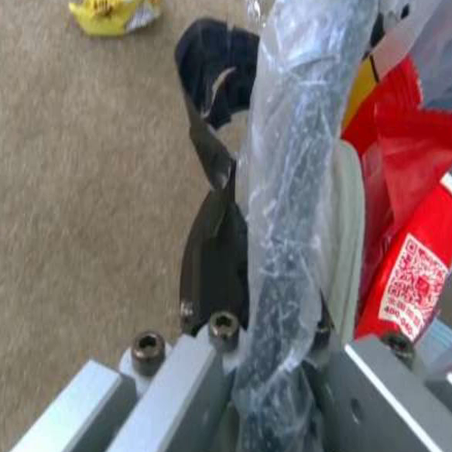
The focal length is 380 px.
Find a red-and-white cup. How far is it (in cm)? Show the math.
Location: (419, 271)
Edges: (388, 249), (448, 276)
Apparent size = √((448 − 388)² + (276 − 249)²) = 66 px
Actual size ≈ 2.7 cm
Distance from the camera = focal length × actual size ÷ apparent size = 380 × 2.7 ÷ 66 = 15.5 cm
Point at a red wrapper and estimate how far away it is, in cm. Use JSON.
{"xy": [411, 155], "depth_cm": 15.3}
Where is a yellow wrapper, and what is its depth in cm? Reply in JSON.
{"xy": [114, 8], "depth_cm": 40.6}
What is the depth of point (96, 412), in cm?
7.4
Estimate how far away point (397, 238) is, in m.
0.164
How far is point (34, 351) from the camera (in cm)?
31.9
